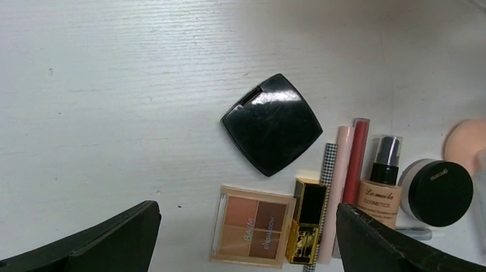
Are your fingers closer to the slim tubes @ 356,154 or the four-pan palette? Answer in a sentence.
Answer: The four-pan palette is nearer.
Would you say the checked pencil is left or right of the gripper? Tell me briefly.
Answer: My answer: right.
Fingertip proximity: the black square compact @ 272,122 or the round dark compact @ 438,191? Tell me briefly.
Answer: the black square compact
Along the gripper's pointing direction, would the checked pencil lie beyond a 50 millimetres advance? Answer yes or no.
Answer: Yes
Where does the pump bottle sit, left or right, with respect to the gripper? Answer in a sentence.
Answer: That's right.
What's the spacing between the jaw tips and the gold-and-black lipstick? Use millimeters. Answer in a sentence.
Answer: It measures 144 millimetres.
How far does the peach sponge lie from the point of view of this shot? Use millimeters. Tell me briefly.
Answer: Looks like 308 millimetres.
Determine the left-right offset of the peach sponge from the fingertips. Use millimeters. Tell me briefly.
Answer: 209 millimetres to the right.
